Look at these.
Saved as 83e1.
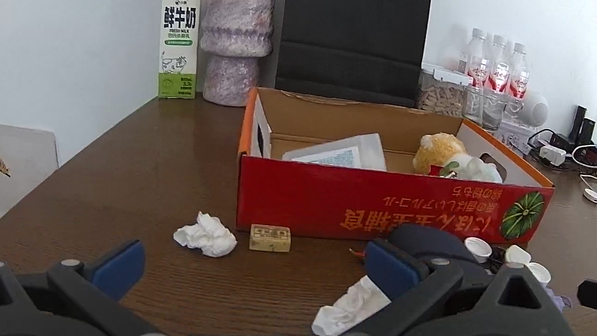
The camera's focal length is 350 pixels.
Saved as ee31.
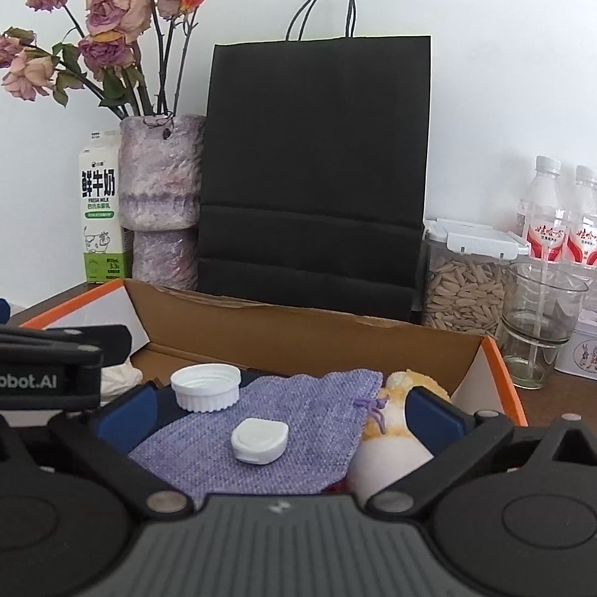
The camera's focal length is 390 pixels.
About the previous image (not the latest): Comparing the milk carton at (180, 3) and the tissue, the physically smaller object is the tissue.
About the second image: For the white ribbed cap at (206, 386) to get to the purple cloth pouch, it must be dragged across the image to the right.
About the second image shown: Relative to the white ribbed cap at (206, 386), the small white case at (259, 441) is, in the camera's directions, 3.1 centimeters to the right, 1.9 centimeters down and 3.2 centimeters back.
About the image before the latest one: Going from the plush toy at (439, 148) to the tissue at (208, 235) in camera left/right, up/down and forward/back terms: 25.7 centimeters to the left, 6.9 centimeters down and 12.2 centimeters back.
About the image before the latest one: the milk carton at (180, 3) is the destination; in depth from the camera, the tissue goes farther
